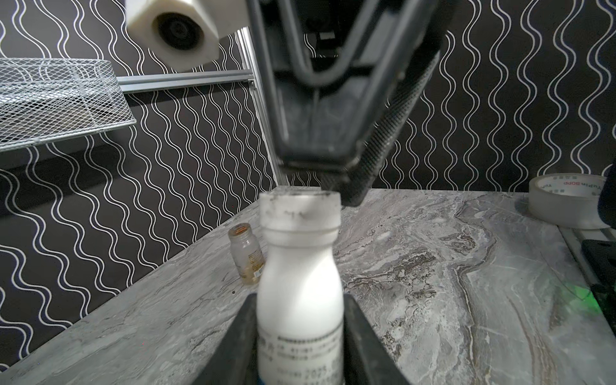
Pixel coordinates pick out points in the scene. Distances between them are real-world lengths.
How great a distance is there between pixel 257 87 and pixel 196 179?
0.38m

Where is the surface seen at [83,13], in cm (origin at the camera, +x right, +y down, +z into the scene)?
(-47.3, -33.6, 46.2)

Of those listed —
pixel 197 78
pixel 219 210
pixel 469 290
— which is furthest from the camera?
pixel 219 210

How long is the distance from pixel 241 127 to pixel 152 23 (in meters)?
0.70

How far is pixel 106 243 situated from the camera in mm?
480

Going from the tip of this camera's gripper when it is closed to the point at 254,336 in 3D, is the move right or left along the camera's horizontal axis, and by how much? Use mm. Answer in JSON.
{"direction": "left", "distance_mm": 17}

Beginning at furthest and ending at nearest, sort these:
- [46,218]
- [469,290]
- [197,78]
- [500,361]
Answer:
[197,78] → [46,218] → [469,290] → [500,361]

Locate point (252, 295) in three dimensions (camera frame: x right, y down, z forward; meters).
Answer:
(-0.022, 0.046, 0.091)

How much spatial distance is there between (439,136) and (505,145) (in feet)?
0.41

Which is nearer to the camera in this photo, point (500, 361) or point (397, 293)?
point (500, 361)

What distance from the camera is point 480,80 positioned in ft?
1.44

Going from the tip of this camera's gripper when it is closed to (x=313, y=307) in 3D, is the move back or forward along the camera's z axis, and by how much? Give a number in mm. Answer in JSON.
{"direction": "back", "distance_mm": 24}

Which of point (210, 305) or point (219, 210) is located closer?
point (210, 305)

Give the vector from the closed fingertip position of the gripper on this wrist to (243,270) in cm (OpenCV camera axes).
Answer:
(-10.4, 9.6, 28.3)

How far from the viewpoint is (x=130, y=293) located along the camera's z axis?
0.45m

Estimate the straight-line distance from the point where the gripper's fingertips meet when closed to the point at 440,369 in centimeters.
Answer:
22.2

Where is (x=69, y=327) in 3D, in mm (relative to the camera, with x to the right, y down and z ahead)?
(-434, 256, 401)

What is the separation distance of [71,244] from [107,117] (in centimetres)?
26.4

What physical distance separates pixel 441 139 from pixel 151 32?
1.926 feet

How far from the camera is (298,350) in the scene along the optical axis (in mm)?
69

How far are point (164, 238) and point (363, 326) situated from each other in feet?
2.07

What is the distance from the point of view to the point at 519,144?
446 mm

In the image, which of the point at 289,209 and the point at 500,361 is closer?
the point at 289,209

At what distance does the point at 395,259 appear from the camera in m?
0.36

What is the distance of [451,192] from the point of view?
49.9 cm

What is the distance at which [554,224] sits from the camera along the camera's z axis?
34.2 cm

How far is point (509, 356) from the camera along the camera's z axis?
211 mm
